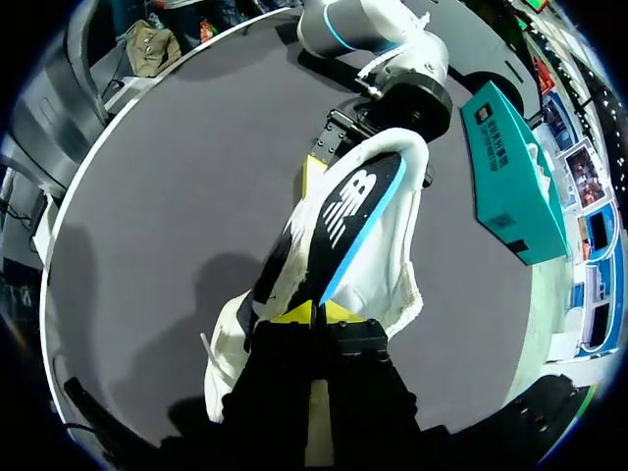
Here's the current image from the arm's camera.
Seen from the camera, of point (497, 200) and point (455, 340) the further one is point (497, 200).
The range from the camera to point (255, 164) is 22 centimetres.
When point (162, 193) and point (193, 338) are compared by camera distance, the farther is point (162, 193).
